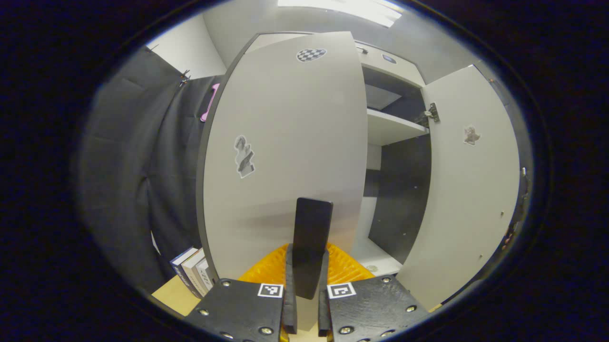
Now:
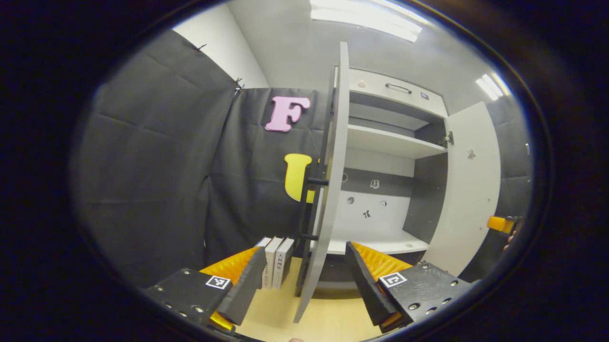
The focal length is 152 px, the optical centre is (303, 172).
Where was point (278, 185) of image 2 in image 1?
hidden
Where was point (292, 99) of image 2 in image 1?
hidden
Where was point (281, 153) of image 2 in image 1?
hidden
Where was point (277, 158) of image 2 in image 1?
hidden
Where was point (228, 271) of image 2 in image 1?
on the gripper
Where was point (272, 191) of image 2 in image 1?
hidden
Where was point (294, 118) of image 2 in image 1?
hidden
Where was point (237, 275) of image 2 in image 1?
on the gripper
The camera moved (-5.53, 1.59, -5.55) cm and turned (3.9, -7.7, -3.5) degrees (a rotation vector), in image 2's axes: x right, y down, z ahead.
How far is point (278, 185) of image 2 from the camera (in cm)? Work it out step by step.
Same point in image 1: hidden, so can't triangulate
Depth ≈ 60.9 cm
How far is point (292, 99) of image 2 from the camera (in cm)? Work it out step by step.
Same point in image 1: hidden, so can't triangulate
Depth ≈ 63.8 cm
